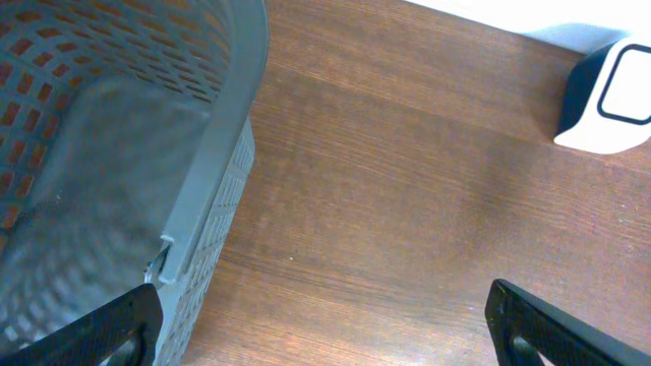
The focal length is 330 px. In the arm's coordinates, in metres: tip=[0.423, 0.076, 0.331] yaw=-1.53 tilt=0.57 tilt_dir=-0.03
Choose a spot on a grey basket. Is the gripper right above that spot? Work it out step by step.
Grey basket: at (220, 153)
Spot straight below the gripper: (313, 238)
Gap right in the picture ≈ -0.048 m
Gap up in the picture ≈ 0.054 m
Picture right, in the arm's axes = (cos(yaw), sin(yaw)) = (cos(-1.53), sin(-1.53)) = (0.041, -0.999)
Picture up, in the arm's axes = (-sin(yaw), cos(yaw)) = (0.999, 0.041)
Move = gap right * picture right + gap up * picture up = -0.048 * (0.041, -0.999) + 0.054 * (0.999, 0.041) = (0.052, 0.050) m
Goal = tip + move = (0.423, 0.076) + (0.052, 0.050) = (0.475, 0.126) m
Length of the move = sqrt(0.052^2 + 0.050^2) = 0.072 m
Lined up (within 0.02 m)? 0.072 >= 0.02, so no
